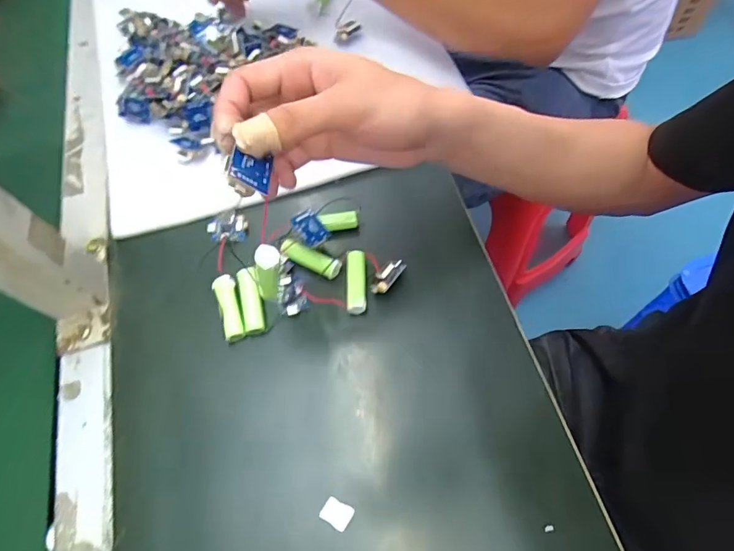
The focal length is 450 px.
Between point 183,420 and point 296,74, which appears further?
point 183,420

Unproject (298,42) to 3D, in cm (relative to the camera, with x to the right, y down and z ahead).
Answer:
(-7.1, -24.4, 47.9)

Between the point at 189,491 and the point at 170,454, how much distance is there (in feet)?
0.119

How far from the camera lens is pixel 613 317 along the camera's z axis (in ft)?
3.522

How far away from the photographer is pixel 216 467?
1.428 feet

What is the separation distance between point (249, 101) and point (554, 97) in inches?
19.41

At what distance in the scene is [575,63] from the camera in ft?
2.020

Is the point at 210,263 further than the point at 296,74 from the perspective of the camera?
Yes

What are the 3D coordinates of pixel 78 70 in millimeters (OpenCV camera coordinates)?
(-313, -224, 511)

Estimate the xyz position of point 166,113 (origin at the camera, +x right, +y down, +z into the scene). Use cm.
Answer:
(-19.0, -15.4, 44.2)

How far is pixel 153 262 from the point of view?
16.17 inches

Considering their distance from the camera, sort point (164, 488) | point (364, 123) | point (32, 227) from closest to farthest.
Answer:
point (364, 123) → point (32, 227) → point (164, 488)

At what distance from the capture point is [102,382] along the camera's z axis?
0.344 metres

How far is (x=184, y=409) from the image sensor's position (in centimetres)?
43.0

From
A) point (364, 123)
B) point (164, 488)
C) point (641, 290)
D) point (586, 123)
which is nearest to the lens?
point (364, 123)

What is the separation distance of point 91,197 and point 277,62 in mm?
277

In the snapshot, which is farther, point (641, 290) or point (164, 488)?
point (641, 290)

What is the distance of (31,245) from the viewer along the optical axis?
31.2 cm

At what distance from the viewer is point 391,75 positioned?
9.86 inches

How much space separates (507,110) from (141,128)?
13.67 inches

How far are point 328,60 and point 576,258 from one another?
1.018 meters

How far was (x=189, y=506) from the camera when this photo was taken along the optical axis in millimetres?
405

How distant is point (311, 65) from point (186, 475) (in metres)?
0.360
